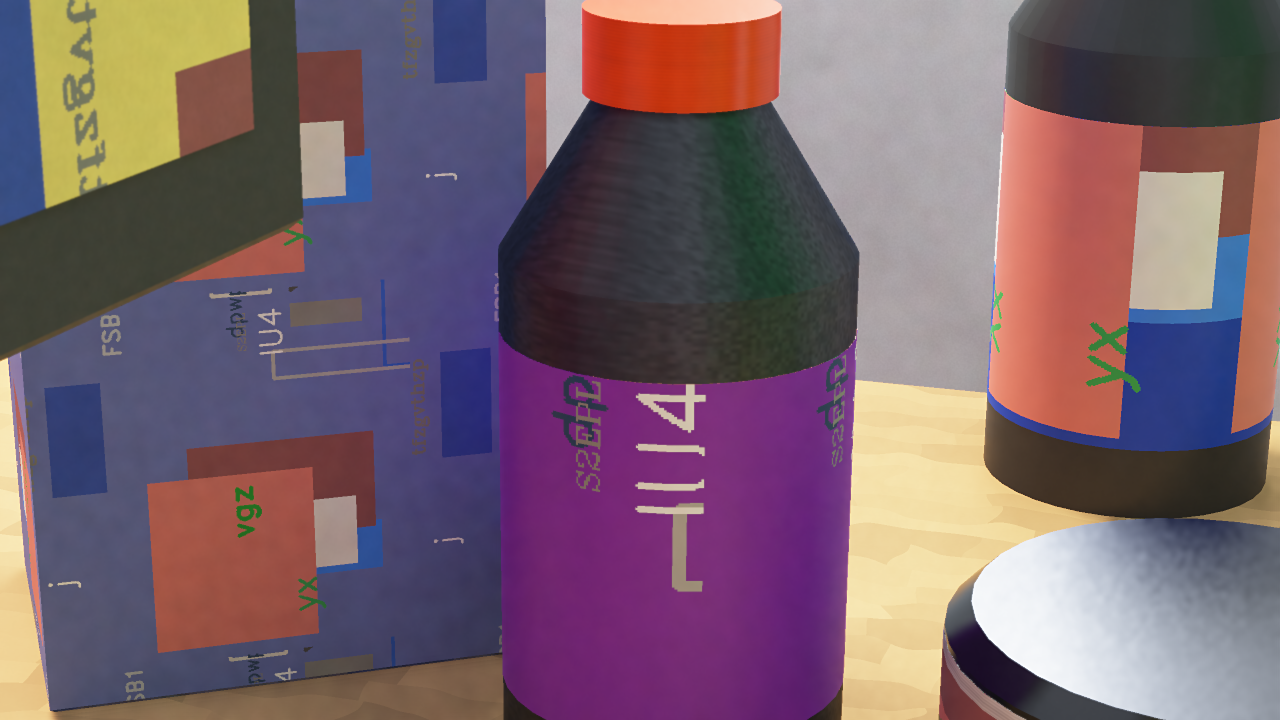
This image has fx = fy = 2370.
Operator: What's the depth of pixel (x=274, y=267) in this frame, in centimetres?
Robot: Around 39.1cm.
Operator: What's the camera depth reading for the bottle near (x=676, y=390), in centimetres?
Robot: Around 34.4cm.
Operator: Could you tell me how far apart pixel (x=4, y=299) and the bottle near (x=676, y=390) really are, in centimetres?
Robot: Around 16.1cm.
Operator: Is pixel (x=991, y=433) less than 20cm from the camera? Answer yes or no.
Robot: No.
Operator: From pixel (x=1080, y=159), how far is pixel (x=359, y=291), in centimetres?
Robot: Around 15.7cm.
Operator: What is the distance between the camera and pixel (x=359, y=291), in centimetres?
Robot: Around 39.7cm.
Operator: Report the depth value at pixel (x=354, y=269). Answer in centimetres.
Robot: Around 39.5cm.
